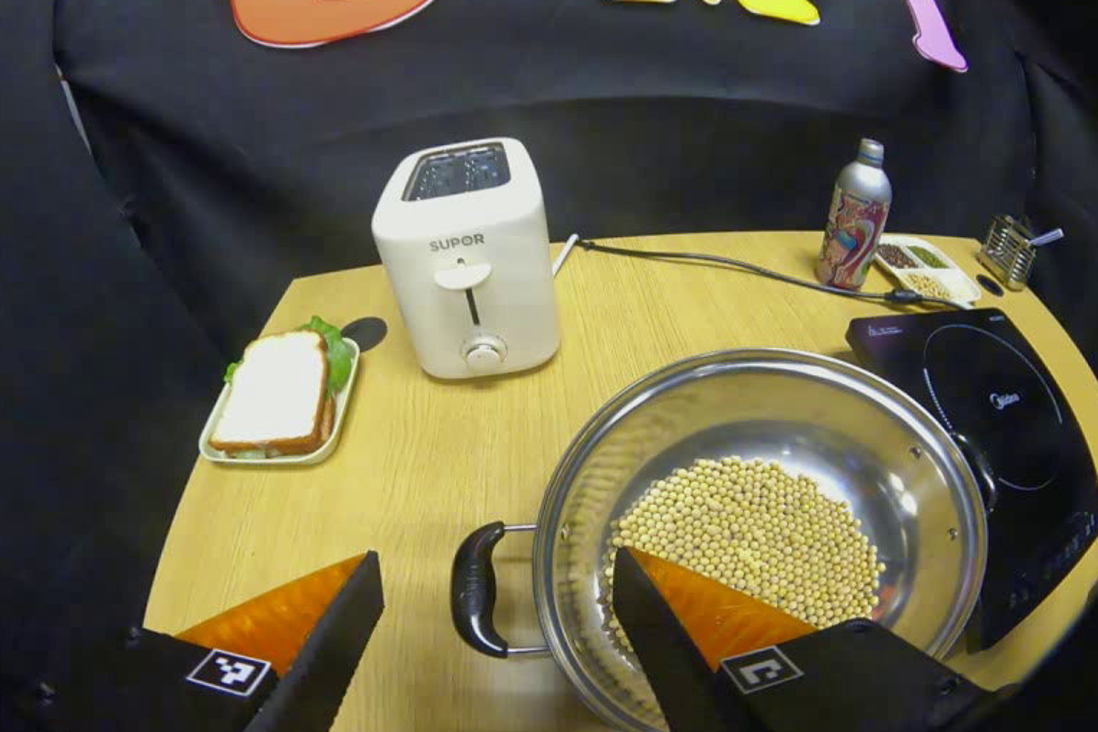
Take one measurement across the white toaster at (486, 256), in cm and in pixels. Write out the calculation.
Actual size ≈ 10.8 cm
Endpoints: (388, 273), (548, 246)
Size in pixels = √((548 - 388)² + (273 - 246)²) = 162 px
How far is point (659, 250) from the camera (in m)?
0.474
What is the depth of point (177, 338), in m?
0.586
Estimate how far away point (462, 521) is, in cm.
28.7
